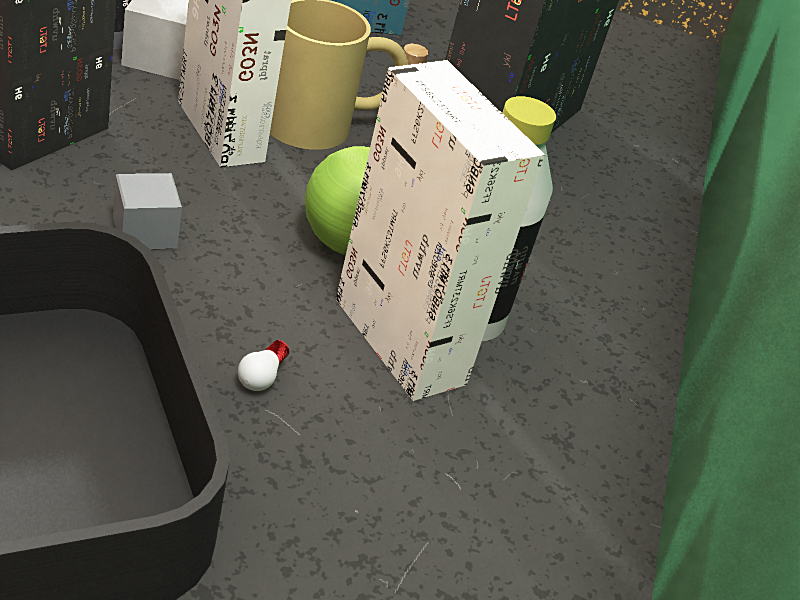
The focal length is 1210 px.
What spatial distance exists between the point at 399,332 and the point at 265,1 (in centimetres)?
23.9

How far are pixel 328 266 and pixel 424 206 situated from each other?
0.492 feet

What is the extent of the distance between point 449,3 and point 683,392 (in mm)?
520

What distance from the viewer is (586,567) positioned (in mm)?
643

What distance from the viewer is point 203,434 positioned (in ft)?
1.936

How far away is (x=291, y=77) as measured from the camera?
85.8 centimetres

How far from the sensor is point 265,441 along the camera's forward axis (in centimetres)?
66.5

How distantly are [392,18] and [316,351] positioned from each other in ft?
1.382

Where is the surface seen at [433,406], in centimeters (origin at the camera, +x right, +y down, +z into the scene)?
(2.0, 6.3, 71.3)

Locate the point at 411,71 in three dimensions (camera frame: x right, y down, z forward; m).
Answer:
(0.006, -0.125, 0.661)

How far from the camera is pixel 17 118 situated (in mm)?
778

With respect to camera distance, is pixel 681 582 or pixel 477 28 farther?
pixel 477 28

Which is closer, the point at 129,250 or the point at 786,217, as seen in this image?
the point at 786,217

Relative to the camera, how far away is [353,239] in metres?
0.732

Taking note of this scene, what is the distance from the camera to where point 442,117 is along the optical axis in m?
0.631

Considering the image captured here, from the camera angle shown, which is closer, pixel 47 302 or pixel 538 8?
pixel 47 302

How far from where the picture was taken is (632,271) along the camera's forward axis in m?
0.859
